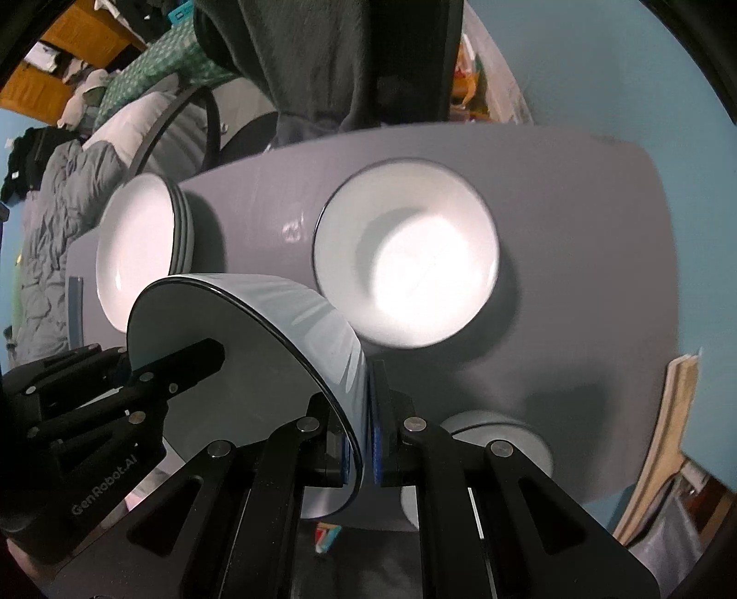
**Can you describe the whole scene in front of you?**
I'm looking down at a grey table with several white dishes on it, and my black gripper is holding a white bowl with a dark rim. Around the table there are pale blue walls, some dark fabric and a cluttered area with grey bedding at the upper left.

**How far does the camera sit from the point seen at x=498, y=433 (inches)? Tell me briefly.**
5.3 inches or so.

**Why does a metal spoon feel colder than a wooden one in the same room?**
Metal conducts heat away from your hand faster than wood does, so it feels colder even at the same temperature.

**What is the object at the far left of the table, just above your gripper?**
A stack of white dishes

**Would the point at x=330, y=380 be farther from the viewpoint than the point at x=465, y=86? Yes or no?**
no

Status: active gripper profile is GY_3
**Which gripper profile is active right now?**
GY_3

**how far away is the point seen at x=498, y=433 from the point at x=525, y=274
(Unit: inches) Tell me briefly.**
Around 4.4 inches, point to point.

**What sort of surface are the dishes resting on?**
A grey tabletop

